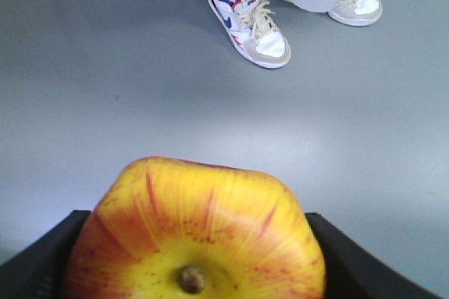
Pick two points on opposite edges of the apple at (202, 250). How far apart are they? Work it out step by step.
Physical size ~ 6.4 cm
Edge pixels: (72, 250), (320, 250)
Size in the image = 320 - 72 = 248 px
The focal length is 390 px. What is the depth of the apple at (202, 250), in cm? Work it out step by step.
Distance = focal length * physical size / size in the image = 390 * 6.4 / 248 = 10.1 cm
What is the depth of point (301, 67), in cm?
104.2
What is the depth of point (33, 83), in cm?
104.0
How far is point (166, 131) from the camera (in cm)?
102.5
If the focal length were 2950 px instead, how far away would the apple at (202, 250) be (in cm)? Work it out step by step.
Distance = focal length * physical size / size in the image = 2950 * 6.4 / 248 = 76.1 cm
